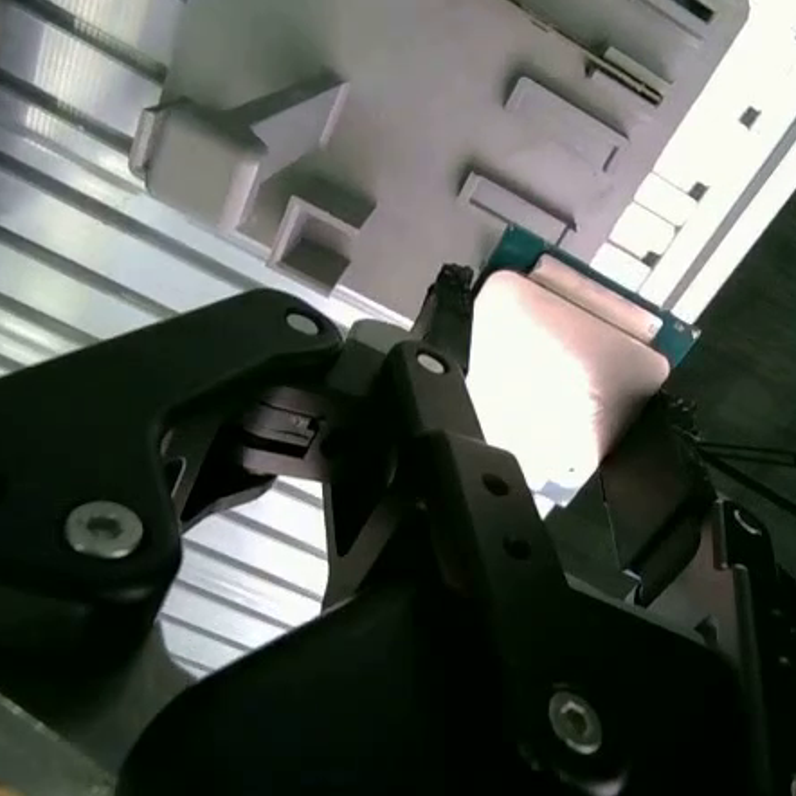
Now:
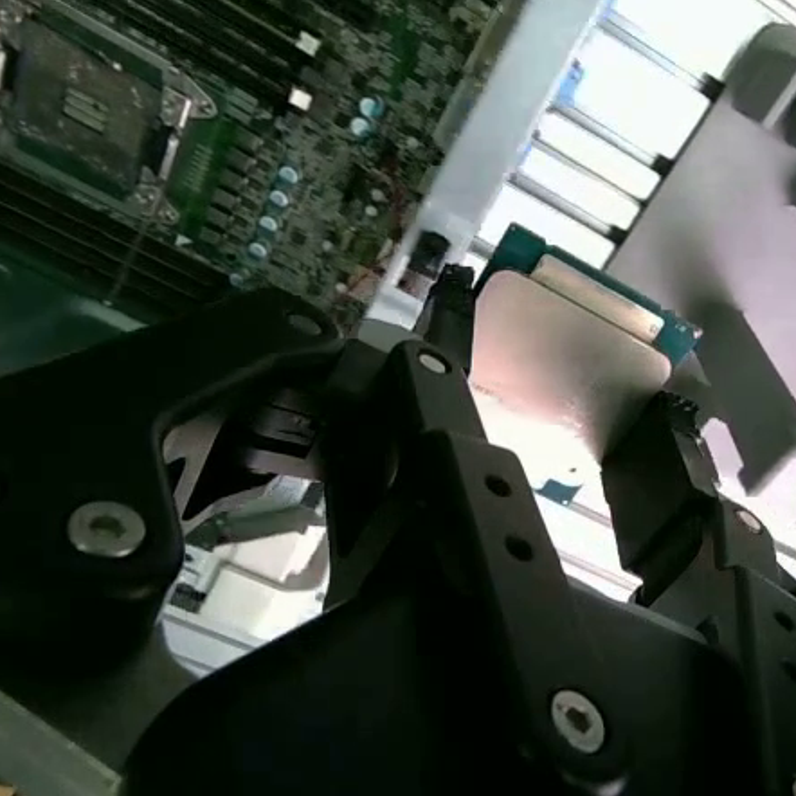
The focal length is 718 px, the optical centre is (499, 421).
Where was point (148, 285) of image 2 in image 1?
out of view
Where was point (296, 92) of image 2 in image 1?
out of view
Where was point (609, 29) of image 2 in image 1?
out of view
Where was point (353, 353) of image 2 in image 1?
on the gripper
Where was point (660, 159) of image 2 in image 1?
out of view
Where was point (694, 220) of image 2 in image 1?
out of view
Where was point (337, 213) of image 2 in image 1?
out of view
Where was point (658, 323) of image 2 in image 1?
moved
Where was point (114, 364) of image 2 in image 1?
on the gripper
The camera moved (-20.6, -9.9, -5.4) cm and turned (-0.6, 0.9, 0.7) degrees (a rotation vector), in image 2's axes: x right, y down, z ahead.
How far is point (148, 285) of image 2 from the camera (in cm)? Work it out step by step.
Same point in image 1: out of view, so can't triangulate
Depth by eye ≈ 36.0 cm
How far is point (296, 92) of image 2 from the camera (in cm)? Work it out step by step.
Same point in image 1: out of view, so can't triangulate
Depth by eye ≈ 29.5 cm
